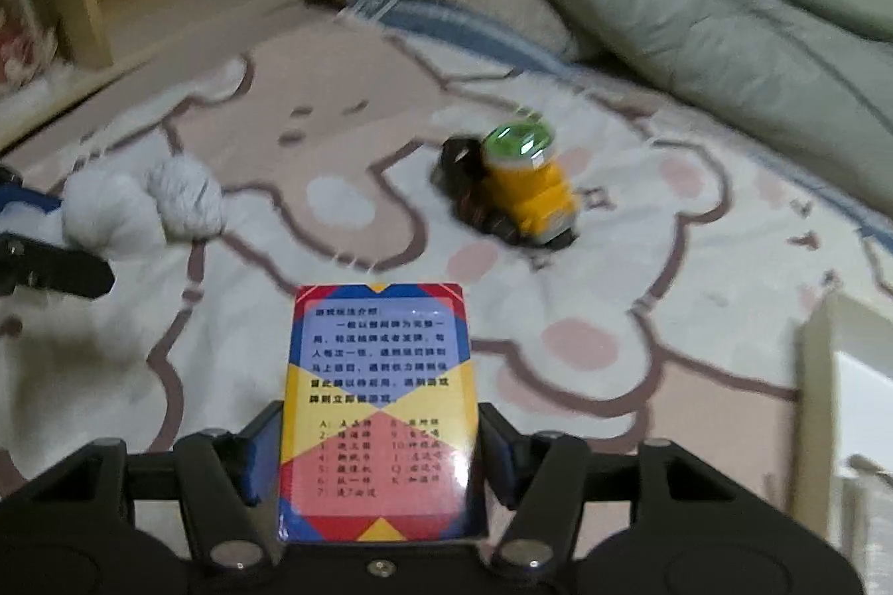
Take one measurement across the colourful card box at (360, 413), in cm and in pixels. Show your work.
Real span ≈ 5.0 cm
Edges: (282, 415), (477, 412)
Span in the image = √((477 - 282)² + (415 - 412)²) = 195 px
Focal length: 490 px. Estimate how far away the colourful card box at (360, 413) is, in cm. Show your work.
Depth = focal length × real span / span in the image = 490 × 5.0 / 195 = 12.6 cm
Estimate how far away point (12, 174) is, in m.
0.166
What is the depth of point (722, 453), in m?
0.226
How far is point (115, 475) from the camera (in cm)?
7.0
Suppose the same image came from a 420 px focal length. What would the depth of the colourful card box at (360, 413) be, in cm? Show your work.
Depth = focal length × real span / span in the image = 420 × 5.0 / 195 = 10.8 cm
